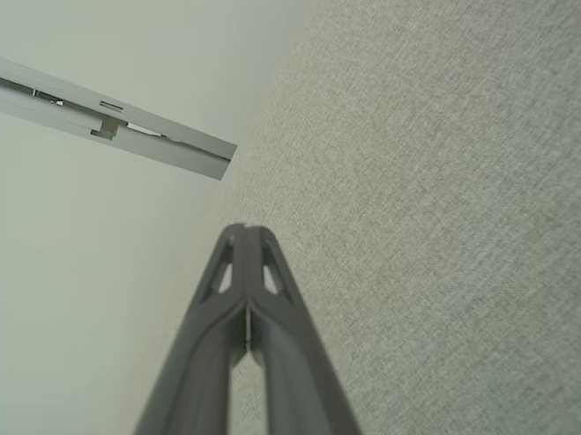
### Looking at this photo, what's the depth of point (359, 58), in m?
around 0.261 m

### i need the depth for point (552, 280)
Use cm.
around 13.9 cm

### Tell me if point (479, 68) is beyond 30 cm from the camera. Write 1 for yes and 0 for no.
0

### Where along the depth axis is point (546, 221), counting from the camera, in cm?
around 14.5 cm

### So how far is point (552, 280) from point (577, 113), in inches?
around 2.1 in

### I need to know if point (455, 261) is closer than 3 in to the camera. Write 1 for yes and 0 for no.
0

